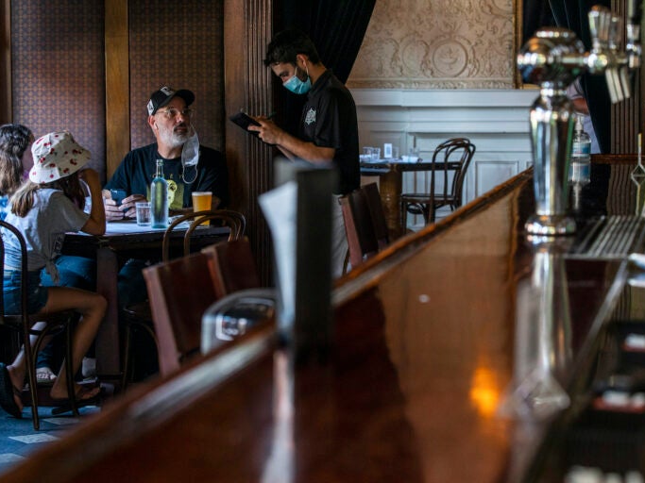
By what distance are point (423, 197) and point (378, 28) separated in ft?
5.97

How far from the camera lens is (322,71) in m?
5.28

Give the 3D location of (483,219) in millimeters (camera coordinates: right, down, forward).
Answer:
(414, -57, 2625)

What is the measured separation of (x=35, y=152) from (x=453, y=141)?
4560mm

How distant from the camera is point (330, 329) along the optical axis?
1197 mm

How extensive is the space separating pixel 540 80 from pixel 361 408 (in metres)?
1.35

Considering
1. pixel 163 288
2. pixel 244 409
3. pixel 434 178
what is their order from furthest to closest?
1. pixel 434 178
2. pixel 163 288
3. pixel 244 409

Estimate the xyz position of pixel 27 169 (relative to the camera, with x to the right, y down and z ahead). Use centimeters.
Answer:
(-172, -42, 592)

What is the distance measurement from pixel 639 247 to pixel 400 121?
715 cm

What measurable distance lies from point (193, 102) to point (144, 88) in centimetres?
34

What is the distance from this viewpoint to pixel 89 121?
237 inches

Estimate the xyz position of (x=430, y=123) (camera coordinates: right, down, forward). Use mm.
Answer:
(966, -1064, 9122)

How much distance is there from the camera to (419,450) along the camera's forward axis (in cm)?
88

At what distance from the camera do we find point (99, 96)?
6.03 meters

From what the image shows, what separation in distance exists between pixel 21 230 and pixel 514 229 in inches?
102

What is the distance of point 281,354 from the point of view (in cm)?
117

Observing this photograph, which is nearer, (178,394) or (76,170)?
(178,394)

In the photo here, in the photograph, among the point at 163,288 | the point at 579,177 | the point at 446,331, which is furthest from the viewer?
the point at 579,177

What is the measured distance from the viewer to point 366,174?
25.2 feet

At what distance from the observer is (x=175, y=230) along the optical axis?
4523 mm

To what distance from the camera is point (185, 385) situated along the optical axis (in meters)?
1.03

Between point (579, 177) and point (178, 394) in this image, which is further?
point (579, 177)

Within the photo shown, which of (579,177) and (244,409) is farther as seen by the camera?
(579,177)
